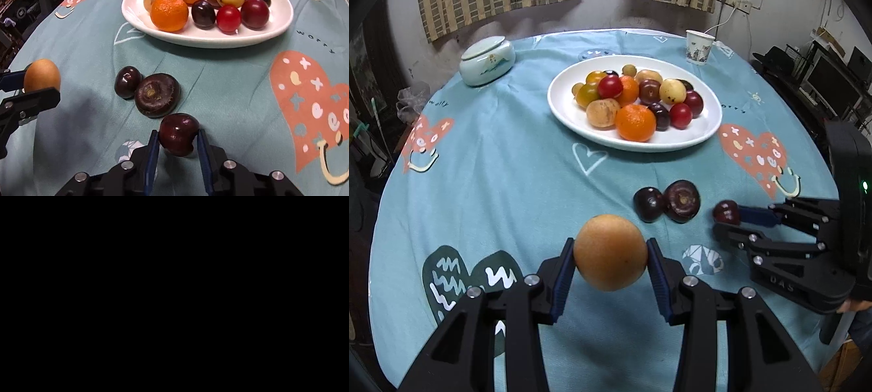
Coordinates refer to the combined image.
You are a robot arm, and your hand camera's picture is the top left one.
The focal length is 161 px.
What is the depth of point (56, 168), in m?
0.131
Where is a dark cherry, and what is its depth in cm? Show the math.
Location: (178, 134)
Edges: (171, 154), (183, 113)
Size in the image = √((183 - 171)² + (154 - 113)²) = 43 px
Real size ≈ 3.1 cm
Distance from the camera = focal length · real size / size in the image = 161 · 3.1 / 43 = 11.6 cm
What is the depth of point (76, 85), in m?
0.181
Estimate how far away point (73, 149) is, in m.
0.141
